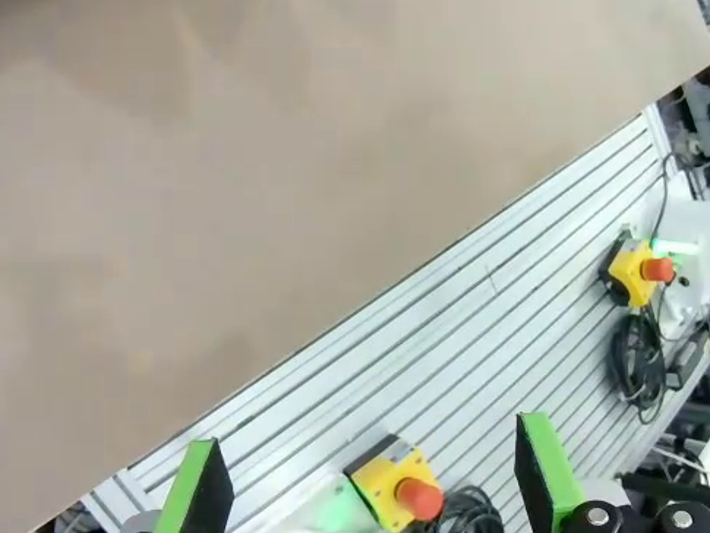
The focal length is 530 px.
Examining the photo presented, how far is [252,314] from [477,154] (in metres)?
0.250

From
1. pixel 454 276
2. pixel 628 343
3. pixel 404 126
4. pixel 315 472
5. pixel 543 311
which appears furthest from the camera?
pixel 628 343

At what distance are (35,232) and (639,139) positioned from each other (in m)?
0.891

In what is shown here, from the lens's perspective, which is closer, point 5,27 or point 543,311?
point 5,27

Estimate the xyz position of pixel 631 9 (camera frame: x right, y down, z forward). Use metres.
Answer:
(0.380, -0.362, 0.606)

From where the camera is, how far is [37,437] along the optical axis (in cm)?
29.9

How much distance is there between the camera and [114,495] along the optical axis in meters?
0.449

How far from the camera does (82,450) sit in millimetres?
314

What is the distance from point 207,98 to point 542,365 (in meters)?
0.567

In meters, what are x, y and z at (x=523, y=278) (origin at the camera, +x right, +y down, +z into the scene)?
(0.224, 0.015, 0.681)

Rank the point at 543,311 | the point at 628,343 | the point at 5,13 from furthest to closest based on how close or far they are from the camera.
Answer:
the point at 628,343, the point at 543,311, the point at 5,13

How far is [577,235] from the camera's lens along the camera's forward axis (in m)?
0.734

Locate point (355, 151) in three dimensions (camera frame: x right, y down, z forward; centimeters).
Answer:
(0.0, -9.0, 41.0)

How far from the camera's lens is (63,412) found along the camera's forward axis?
0.309 m

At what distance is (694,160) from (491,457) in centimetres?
242.4

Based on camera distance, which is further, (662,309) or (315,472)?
(662,309)

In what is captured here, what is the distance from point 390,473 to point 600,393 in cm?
43.3

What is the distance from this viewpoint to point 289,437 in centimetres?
53.2

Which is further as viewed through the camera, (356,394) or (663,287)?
(663,287)

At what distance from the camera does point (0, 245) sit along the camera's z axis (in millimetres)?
291

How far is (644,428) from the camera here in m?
0.835

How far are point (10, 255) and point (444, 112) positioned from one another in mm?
364

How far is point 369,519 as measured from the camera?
1.844 feet
